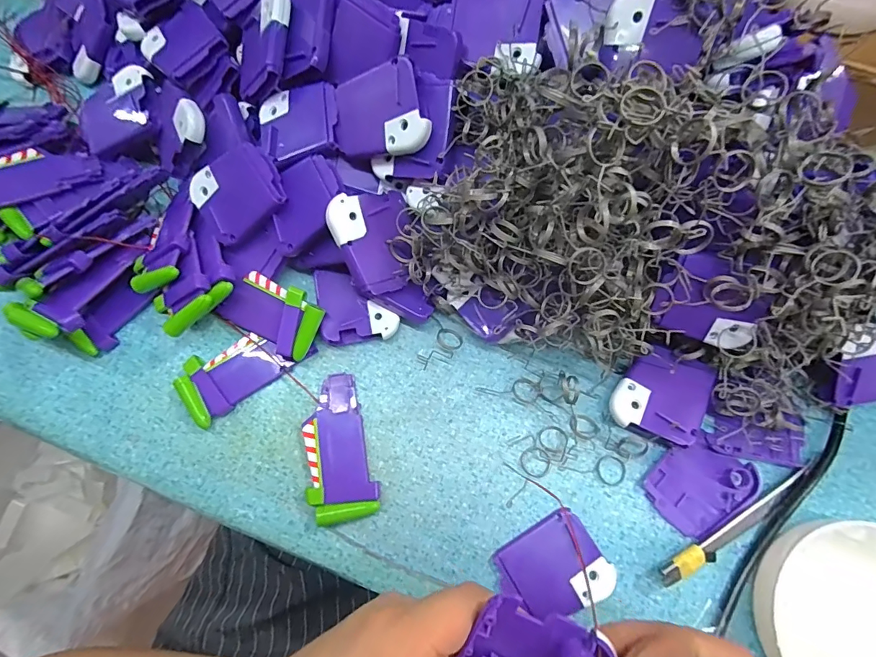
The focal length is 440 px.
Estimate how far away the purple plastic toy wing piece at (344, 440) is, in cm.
28.2
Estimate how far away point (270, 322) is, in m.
0.290
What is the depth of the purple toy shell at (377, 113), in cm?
26.6
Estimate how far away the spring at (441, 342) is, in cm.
30.3
